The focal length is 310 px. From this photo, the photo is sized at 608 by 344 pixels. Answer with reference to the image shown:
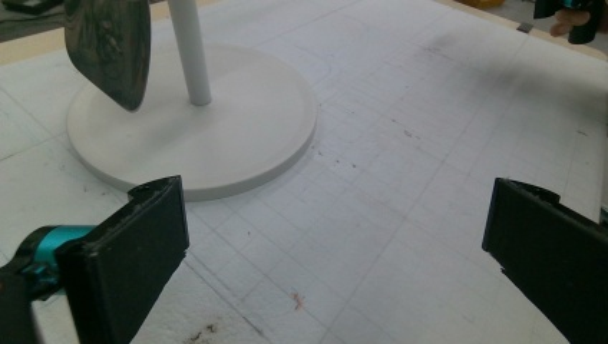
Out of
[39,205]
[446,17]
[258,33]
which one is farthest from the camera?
[446,17]

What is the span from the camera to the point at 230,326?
0.169m

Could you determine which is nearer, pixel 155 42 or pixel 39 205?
pixel 39 205

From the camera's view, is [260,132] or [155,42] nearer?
[260,132]

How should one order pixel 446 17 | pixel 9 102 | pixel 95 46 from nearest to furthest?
1. pixel 95 46
2. pixel 9 102
3. pixel 446 17

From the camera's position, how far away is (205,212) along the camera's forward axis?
215mm

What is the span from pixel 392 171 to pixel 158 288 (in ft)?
0.711

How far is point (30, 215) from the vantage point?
0.654 feet

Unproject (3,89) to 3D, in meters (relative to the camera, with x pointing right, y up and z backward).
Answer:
(-0.268, 0.073, -0.276)

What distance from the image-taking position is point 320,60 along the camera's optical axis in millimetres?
368

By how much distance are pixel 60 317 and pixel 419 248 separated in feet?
0.708

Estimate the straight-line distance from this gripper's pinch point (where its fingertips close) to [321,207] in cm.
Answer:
11.7

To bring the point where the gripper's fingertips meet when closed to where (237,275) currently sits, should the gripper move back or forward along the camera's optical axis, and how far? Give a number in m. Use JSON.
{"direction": "forward", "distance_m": 0.075}

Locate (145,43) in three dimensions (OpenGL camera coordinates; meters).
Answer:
(-0.085, 0.069, -0.165)

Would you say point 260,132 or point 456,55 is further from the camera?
point 456,55

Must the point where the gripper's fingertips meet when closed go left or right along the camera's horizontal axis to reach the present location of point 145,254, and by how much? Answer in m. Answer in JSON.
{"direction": "left", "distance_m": 0.045}

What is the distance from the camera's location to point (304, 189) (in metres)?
0.238

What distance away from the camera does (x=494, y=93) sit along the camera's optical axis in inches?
14.31

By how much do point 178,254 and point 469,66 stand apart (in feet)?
1.421

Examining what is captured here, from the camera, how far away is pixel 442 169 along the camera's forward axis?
26.8 centimetres

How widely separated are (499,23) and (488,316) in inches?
20.49

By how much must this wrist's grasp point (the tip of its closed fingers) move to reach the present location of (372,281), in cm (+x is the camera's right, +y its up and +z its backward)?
(3.3, -6.2, -8.2)

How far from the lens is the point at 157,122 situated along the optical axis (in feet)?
0.832

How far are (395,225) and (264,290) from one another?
10.3 cm

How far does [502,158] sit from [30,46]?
0.490 m

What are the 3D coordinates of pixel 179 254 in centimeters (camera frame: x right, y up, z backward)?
(-3.5, -2.3, -8.7)

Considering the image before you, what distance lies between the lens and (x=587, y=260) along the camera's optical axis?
0.207ft
